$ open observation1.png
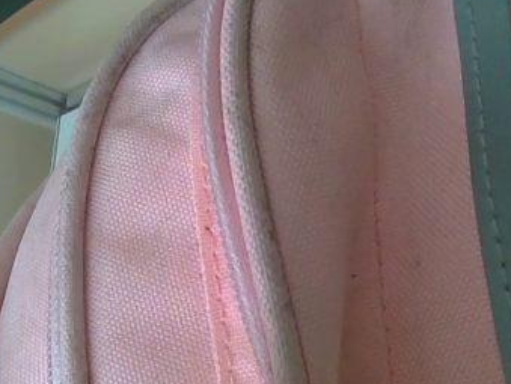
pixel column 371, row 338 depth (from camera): 101 millimetres
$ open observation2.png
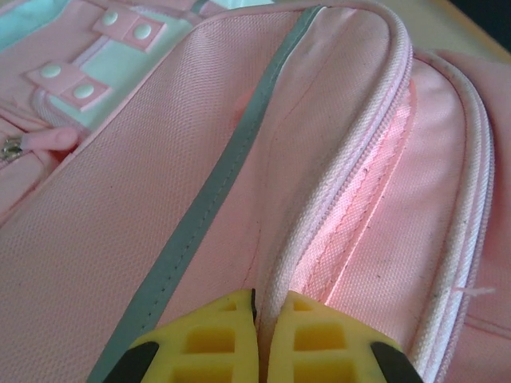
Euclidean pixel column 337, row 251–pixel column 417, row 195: 49 millimetres
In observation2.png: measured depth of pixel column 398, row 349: 62 millimetres
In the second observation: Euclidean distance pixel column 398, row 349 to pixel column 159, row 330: 49 millimetres
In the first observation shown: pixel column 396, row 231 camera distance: 106 millimetres
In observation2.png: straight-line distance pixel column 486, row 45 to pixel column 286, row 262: 465 millimetres
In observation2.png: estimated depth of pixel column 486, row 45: 389 millimetres
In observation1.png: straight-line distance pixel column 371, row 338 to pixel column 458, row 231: 24 millimetres
